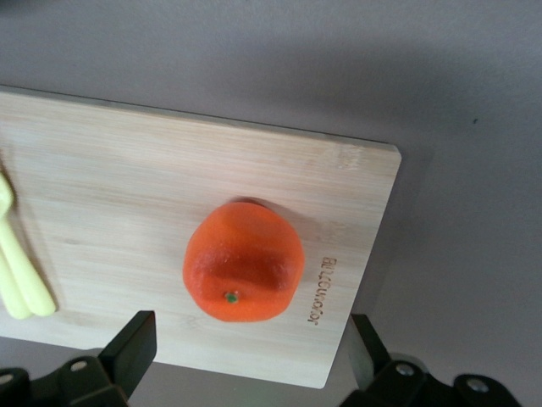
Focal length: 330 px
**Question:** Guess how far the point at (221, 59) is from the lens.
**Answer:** Around 192 mm

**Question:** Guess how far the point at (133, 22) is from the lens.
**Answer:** Around 186 mm

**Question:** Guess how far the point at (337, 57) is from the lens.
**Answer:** Around 187 mm

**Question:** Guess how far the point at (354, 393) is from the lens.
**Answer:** Around 87 mm

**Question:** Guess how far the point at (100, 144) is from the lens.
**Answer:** Around 210 mm

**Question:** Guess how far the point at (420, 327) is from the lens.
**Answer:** Around 281 mm

